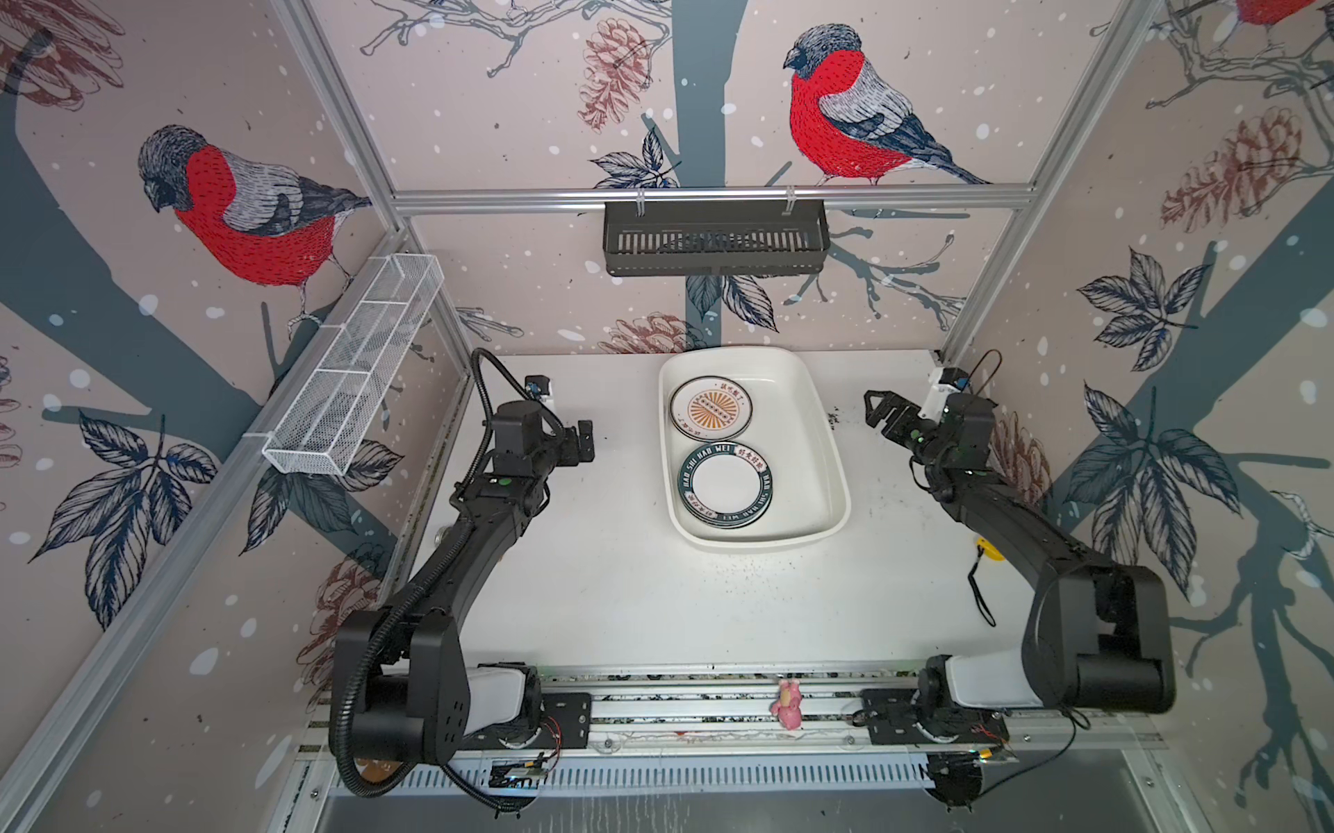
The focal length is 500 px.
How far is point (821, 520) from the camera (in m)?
0.957
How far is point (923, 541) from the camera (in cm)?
93.3
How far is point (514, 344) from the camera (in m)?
1.240
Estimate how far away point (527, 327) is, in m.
1.218
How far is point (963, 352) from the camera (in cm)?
122.5
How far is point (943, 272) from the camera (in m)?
1.090
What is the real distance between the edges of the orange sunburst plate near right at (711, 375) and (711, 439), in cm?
15.9
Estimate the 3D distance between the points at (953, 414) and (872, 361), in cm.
56.1
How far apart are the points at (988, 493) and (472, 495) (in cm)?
62.1
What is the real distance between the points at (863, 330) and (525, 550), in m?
0.907
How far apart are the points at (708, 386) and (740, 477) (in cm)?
24.6
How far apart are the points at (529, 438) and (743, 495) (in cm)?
45.9
